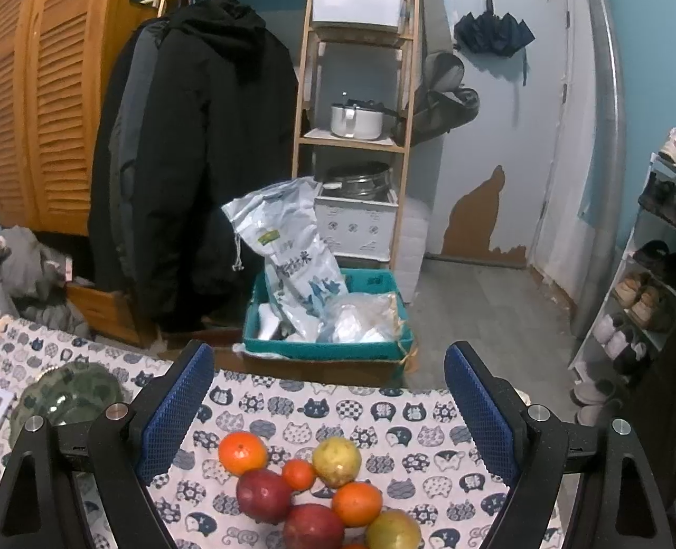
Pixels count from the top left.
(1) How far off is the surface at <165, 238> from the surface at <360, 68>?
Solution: 80.8 cm
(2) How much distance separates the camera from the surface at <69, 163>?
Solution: 65.6 cm
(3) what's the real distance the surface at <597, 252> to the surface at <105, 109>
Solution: 182.6 cm
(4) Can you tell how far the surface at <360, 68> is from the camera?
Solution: 92.7 cm
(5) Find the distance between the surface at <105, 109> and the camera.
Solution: 57.4 cm
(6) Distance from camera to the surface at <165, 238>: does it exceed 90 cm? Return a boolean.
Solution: False
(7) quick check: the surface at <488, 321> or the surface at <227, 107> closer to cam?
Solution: The surface at <227, 107>
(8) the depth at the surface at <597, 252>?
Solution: 110.4 cm
